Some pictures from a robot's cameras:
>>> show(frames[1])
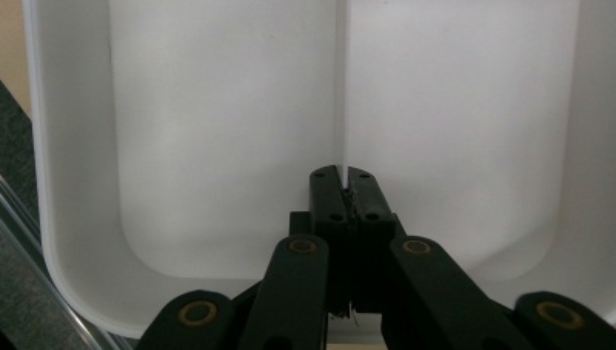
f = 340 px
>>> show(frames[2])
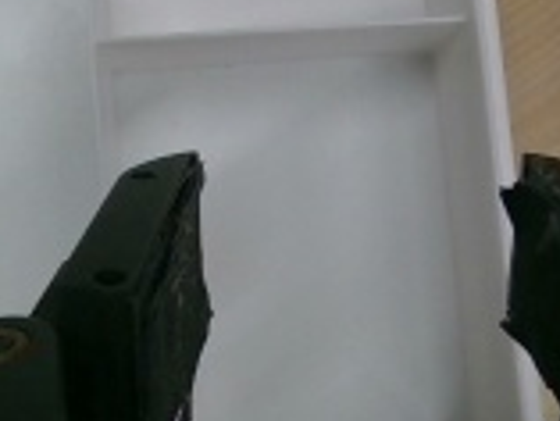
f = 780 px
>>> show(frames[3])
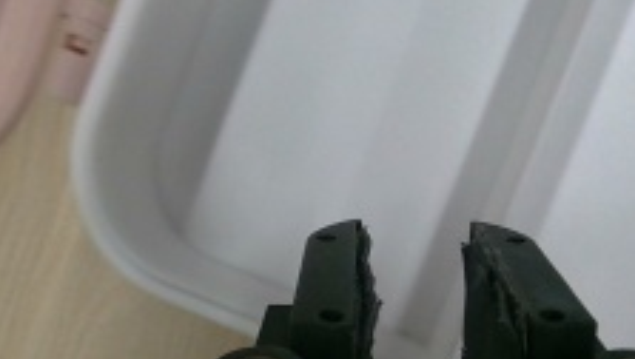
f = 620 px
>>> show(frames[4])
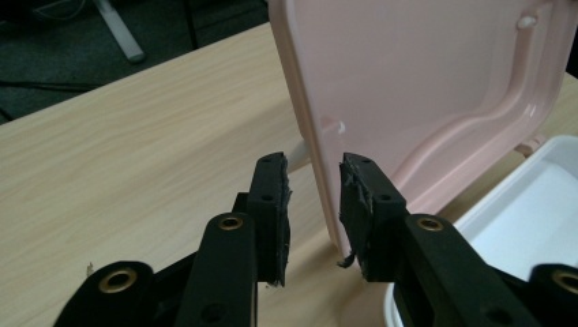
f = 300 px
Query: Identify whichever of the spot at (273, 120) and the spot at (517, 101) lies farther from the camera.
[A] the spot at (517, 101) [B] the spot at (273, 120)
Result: [B]
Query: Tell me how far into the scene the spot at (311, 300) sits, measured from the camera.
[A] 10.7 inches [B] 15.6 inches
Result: [A]
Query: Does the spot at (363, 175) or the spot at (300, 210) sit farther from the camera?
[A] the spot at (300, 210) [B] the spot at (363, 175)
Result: [A]
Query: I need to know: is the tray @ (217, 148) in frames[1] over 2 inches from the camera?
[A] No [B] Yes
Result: [B]
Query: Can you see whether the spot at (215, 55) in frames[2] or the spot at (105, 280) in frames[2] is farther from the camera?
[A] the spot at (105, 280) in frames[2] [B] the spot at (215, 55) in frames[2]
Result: [B]
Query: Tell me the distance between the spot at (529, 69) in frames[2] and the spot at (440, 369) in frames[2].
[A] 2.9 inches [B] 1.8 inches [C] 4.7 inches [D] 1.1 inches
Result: [A]
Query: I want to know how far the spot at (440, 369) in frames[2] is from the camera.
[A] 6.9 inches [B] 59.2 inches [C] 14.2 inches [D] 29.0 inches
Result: [A]
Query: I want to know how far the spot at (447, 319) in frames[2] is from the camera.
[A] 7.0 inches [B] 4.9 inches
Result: [A]
